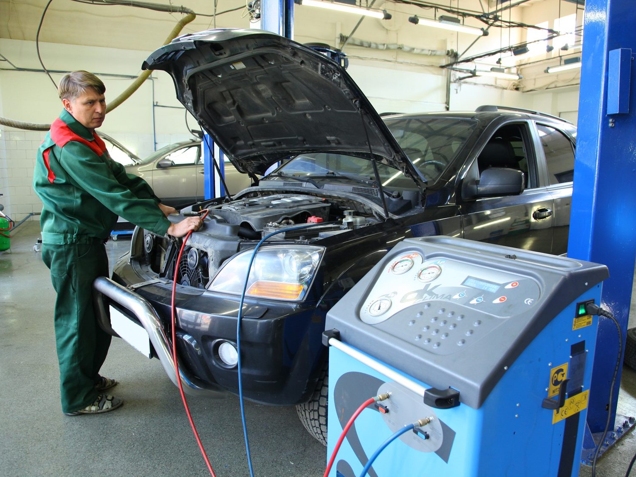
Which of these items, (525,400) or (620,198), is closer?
(525,400)

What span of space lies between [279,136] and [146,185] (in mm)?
777

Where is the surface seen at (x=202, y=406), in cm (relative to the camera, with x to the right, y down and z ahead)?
(-57, 84, 239)

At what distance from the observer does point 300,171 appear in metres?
2.94

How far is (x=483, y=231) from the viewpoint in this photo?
2.40m

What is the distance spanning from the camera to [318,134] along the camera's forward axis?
8.16 ft

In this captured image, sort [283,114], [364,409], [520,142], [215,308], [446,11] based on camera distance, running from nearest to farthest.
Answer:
1. [364,409]
2. [215,308]
3. [283,114]
4. [520,142]
5. [446,11]

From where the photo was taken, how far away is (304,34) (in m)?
12.4

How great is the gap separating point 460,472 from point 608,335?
126 centimetres

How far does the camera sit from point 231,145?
302 cm

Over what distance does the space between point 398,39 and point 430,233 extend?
13.2 m

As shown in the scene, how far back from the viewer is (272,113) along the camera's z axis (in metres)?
2.54

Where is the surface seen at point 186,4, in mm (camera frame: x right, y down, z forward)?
(-2938, -5241, 10713)

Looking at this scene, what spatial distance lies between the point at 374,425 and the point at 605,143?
1344mm

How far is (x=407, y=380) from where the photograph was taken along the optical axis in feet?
3.54

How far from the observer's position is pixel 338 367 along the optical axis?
4.38ft

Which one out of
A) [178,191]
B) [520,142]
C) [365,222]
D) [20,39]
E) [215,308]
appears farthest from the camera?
[20,39]

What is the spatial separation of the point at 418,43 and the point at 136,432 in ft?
47.4

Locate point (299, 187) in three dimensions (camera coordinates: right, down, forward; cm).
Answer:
(-10, -28, 264)

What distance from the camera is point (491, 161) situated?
2905 mm

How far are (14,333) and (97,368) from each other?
1387mm

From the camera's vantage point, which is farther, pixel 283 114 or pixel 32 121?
pixel 32 121

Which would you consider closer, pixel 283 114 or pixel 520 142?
pixel 283 114
